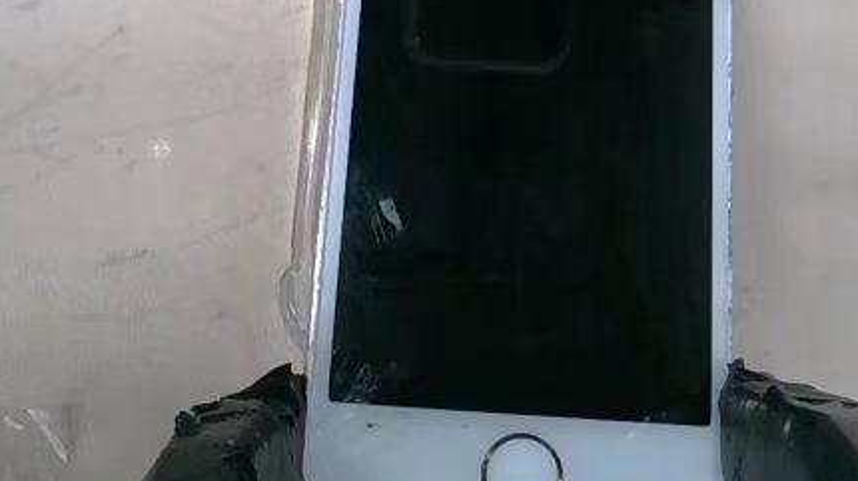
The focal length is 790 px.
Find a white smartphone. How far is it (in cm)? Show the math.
Location: (517, 334)
Edges: (323, 192), (727, 207)
Apparent size = sqrt((727 - 323)^2 + (207 - 192)^2) = 404 px
Actual size: about 5.3 cm
Distance = focal length * actual size / apparent size = 790 * 5.3 / 404 = 10.4 cm
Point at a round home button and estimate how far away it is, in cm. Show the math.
Location: (521, 472)
Edges: (481, 475), (563, 475)
Apparent size = 563 - 481 = 82 px
Actual size: about 1.0 cm
Distance = focal length * actual size / apparent size = 790 * 1.0 / 82 = 9.6 cm
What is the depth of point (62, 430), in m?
0.11
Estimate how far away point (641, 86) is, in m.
0.11
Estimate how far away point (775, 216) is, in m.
0.12
